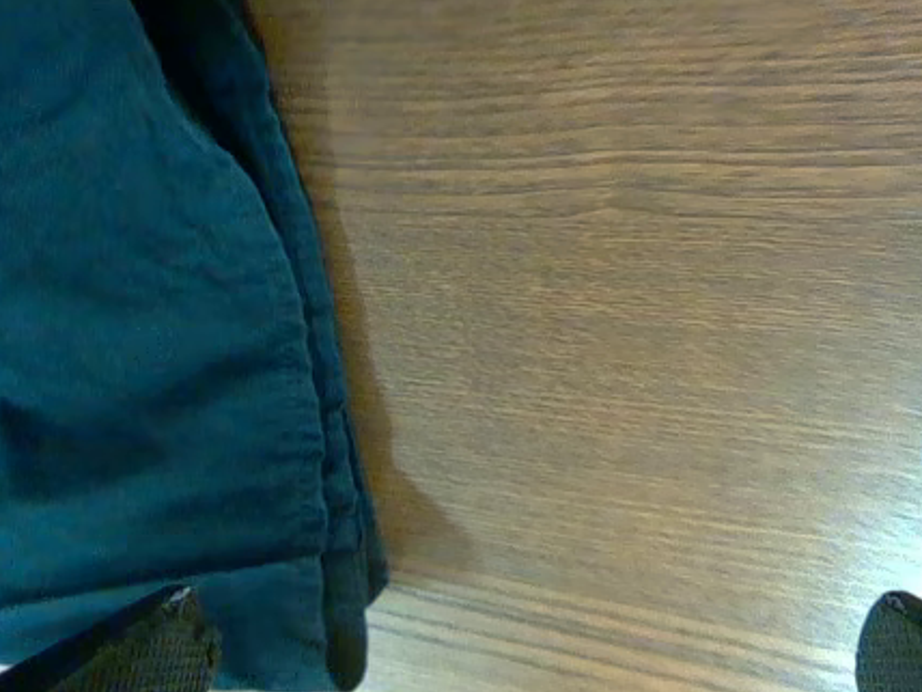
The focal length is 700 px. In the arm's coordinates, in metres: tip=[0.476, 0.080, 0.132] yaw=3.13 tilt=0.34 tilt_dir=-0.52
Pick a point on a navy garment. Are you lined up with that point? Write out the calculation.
Navy garment: at (106, 455)
Going straight down, the gripper lands at: (663, 370)
Gap right in the picture ≈ -0.226 m
Gap up in the picture ≈ -0.054 m
Picture right, in the arm's axes = (cos(yaw), sin(yaw)) = (cos(3.13), sin(3.13)) = (-1.000, 0.012)
Picture up, in the arm's axes = (-sin(yaw), cos(yaw)) = (-0.012, -1.000)
Move = gap right · picture right + gap up · picture up = -0.226 · (-1.000, 0.012) + (-0.054) · (-0.012, -1.000) = (0.227, 0.051) m
New position = tip + move = (0.476, 0.080) + (0.227, 0.051) = (0.703, 0.131) m
Length of the move = √(0.227² + 0.051²) = 0.233 m
Lined up (within 0.02 m)? 0.233 ≥ 0.02, so no
